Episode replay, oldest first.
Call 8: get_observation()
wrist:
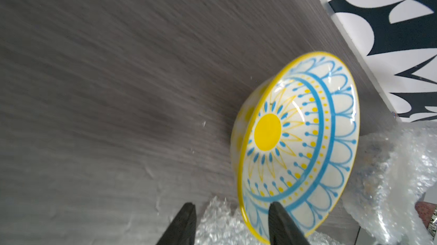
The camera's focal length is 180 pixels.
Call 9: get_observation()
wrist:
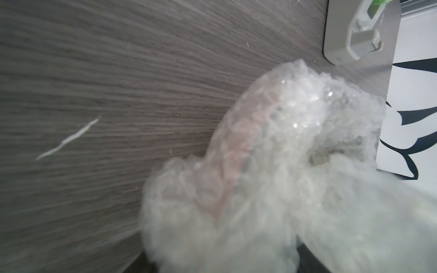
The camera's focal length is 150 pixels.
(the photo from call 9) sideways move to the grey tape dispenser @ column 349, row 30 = right 5.3 inches
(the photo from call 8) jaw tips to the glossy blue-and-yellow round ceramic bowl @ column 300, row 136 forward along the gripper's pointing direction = 2.8 inches
